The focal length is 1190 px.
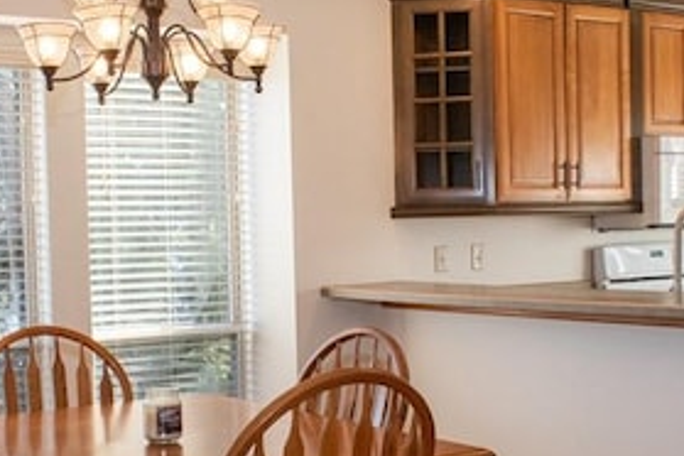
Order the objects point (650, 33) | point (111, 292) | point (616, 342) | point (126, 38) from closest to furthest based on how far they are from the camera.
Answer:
point (126, 38) < point (616, 342) < point (111, 292) < point (650, 33)

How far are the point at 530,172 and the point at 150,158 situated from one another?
156 cm

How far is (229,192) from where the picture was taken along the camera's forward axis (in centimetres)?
481

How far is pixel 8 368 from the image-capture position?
3260mm

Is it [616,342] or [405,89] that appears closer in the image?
[616,342]

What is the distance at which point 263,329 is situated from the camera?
15.9ft

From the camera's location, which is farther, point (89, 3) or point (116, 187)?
point (116, 187)

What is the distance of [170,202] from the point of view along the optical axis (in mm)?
4639

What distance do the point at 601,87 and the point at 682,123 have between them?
50 cm

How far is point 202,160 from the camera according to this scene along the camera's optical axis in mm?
4737

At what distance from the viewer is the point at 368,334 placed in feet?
10.2

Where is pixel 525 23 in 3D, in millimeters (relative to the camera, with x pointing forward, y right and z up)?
(4955, 752, 839)

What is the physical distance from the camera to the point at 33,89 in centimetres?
431

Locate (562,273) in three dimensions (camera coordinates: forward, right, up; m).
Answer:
(5.53, 1.01, -0.21)

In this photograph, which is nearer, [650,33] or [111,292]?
[111,292]

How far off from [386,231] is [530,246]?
0.81 meters

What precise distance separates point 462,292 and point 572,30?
1.47 meters

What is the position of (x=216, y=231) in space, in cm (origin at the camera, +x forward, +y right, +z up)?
(478, -51, -2)

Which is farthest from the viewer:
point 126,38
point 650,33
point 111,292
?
point 650,33

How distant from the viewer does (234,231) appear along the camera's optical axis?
483cm

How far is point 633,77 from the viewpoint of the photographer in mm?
5295

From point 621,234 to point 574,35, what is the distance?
1076 millimetres

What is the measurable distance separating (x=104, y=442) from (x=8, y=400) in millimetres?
604
